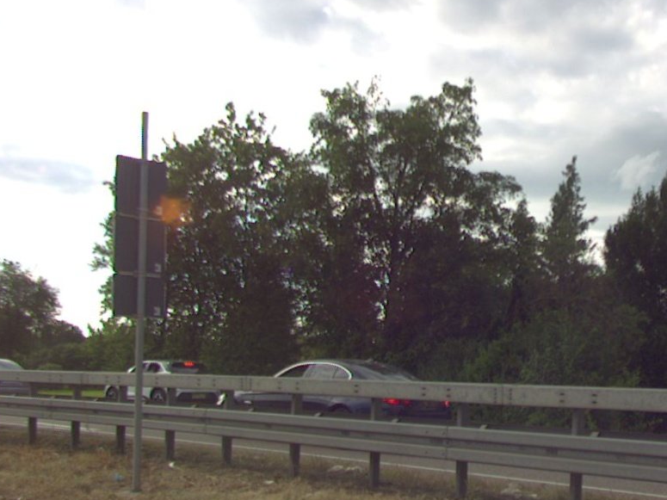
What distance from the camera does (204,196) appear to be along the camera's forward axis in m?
36.2

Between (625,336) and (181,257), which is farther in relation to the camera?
(181,257)

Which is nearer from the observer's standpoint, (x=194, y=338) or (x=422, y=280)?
(x=422, y=280)

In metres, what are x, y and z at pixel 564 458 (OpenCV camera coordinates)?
(1.92, 1.68, 6.87)

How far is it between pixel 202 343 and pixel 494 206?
13469 mm

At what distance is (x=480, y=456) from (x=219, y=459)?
4692 mm

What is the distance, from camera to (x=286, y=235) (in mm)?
28954

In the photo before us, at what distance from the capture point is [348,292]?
87.0 ft

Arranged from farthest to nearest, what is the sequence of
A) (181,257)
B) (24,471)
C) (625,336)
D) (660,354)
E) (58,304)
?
(58,304), (181,257), (660,354), (625,336), (24,471)

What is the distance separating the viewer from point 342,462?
36.1 feet

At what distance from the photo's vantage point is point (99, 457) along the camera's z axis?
467 inches

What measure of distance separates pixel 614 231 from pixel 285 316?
39.7 feet

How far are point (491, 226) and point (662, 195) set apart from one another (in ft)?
18.2

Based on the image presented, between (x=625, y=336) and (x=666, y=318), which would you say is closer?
(x=625, y=336)

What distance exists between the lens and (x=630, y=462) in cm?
649

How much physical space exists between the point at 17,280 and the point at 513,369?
33.4m

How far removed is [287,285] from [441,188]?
31.0 feet

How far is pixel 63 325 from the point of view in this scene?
50678 millimetres

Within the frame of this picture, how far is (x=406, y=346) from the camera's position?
27174 mm

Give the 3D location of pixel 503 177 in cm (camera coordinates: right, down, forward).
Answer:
(546, -228, 2749)

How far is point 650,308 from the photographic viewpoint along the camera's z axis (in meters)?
25.8

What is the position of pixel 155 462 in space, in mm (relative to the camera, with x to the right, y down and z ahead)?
(-2349, 2774, 11752)

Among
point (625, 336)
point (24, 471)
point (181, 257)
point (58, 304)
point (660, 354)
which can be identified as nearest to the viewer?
point (24, 471)
